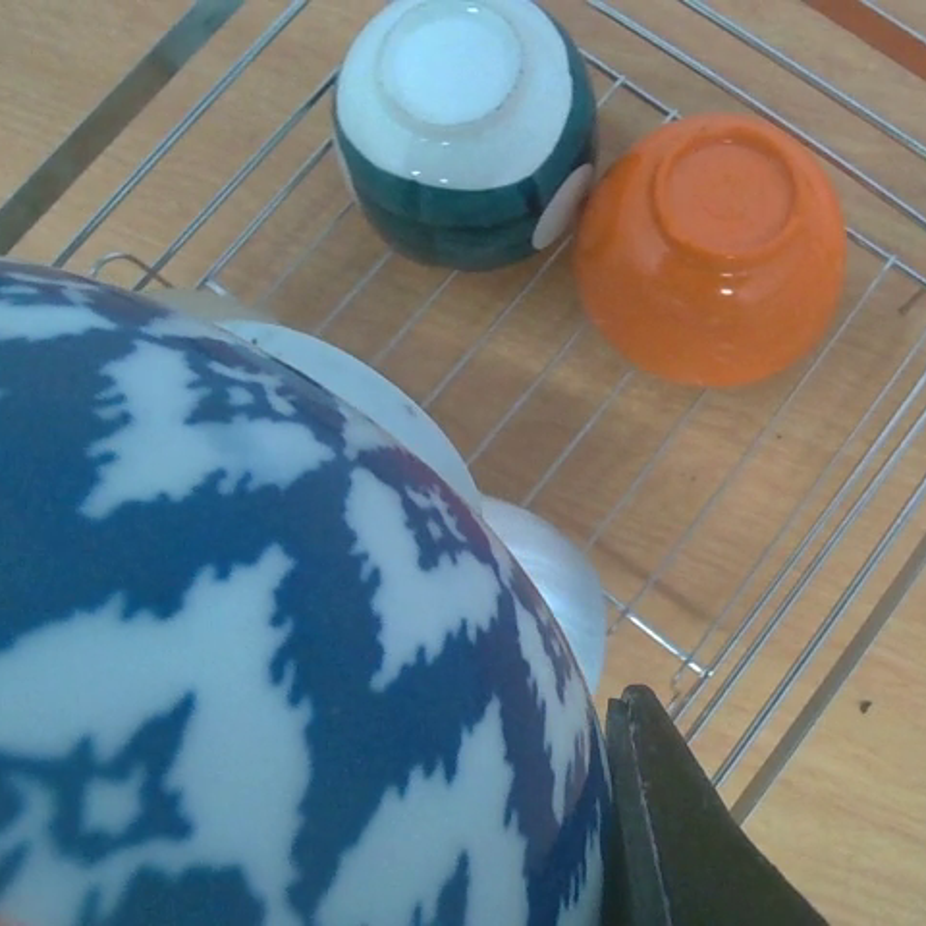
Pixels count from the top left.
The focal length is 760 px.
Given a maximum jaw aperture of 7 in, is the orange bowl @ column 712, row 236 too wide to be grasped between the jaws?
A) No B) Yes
A) No
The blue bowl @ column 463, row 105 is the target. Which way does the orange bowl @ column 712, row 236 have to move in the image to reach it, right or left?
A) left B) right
A) left
